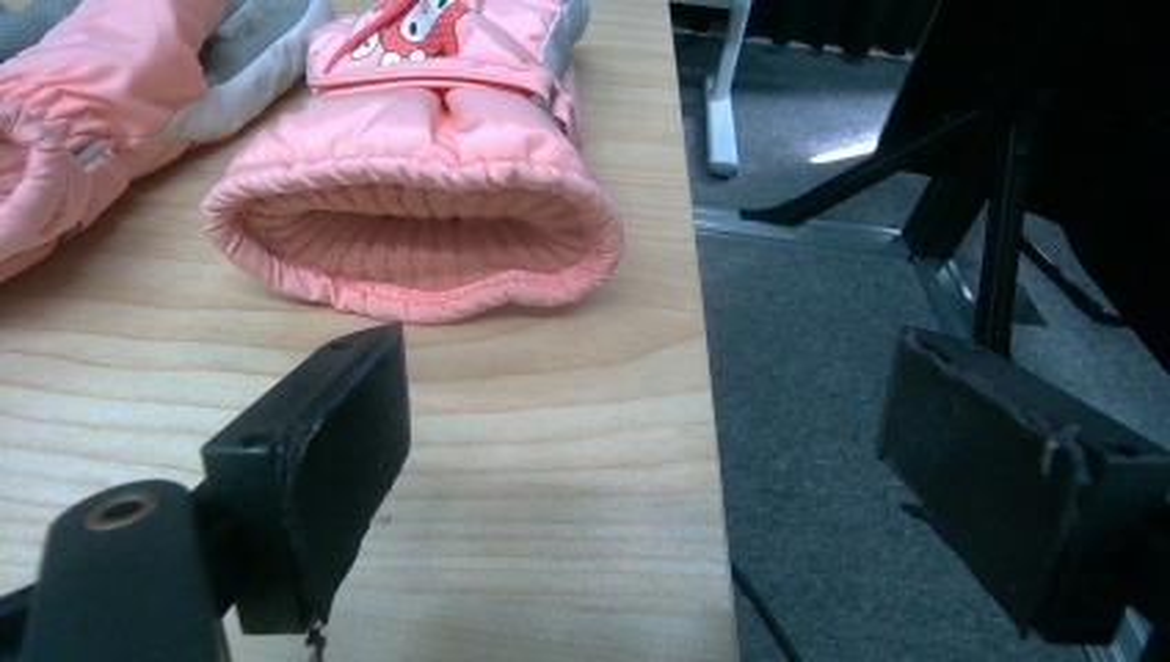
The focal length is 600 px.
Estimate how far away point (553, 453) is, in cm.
13.9
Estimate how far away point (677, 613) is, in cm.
11.6
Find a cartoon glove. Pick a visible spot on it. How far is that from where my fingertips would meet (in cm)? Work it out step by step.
Where the fingertips would meet: at (631, 365), depth ≈ 11.2 cm
Cartoon glove: at (407, 205), depth ≈ 13.8 cm
Ahead = object depth − fingertip depth = 13.8 − 11.2 = 2.6 cm
Right of the fingertips ≈ -5.0 cm
Down from the fingertips ≈ -3.5 cm
Total distance = √(ahead² + right² + down²) = √(2.6² + (-5.0)² + (-3.5)²) = 6.6 cm
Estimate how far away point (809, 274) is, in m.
1.139
